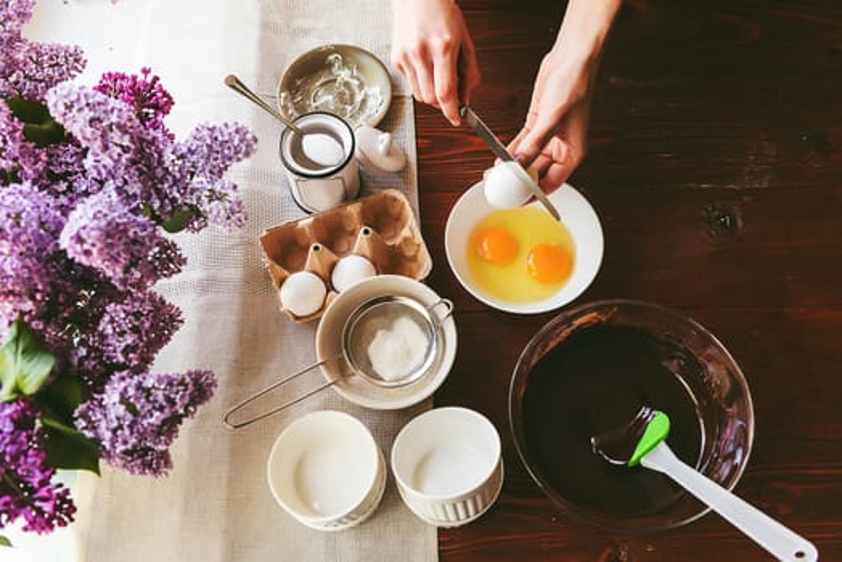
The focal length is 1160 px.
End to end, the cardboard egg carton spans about 151 millimeters.
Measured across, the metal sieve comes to 79 millimeters.
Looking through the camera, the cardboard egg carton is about 1127 millimeters away.
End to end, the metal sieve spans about 229 millimeters.
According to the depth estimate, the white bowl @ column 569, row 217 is 1112 millimeters from the camera.
